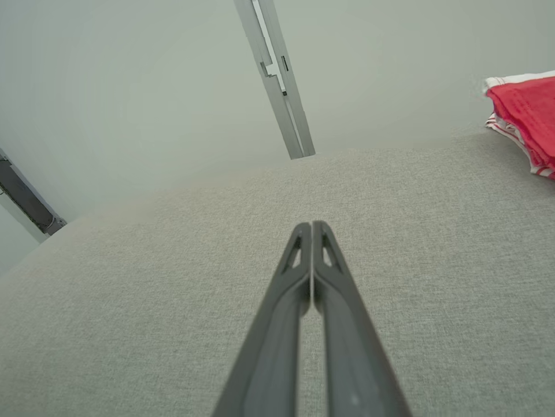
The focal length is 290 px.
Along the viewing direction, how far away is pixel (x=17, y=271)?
The depth is 20 inches.
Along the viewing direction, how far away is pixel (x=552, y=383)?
The depth is 5 inches.
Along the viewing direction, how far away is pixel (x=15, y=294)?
The depth is 17 inches.
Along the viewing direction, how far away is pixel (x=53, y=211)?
The depth is 47 inches.
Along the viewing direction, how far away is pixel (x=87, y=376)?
The depth is 10 inches.
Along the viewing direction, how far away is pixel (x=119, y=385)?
The depth is 9 inches.
